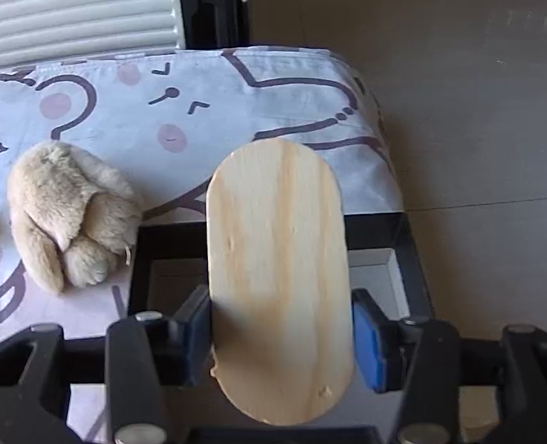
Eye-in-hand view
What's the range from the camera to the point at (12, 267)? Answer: 40.8 cm.
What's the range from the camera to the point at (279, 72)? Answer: 57.1 cm.
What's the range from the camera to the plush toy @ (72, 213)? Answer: 36.5 cm.
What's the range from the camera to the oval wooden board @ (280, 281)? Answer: 13.4 cm.
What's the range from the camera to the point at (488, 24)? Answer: 100.4 cm.
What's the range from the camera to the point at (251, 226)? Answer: 13.7 cm.
